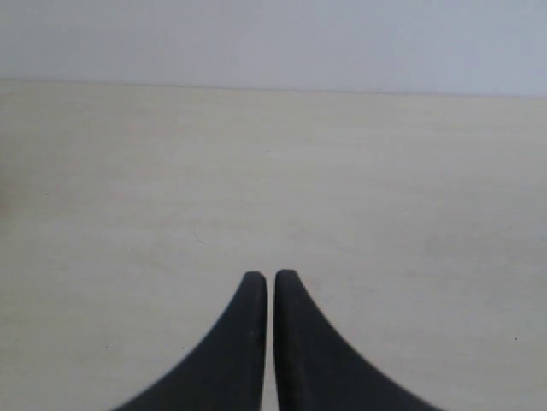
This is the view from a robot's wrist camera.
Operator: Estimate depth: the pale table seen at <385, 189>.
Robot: About 45.4 cm.
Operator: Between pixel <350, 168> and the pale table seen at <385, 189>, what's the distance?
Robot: About 5.2 cm.
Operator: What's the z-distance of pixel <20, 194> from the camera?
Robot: About 45.3 cm.
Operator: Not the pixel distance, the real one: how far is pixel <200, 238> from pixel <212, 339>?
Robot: About 32.0 cm.
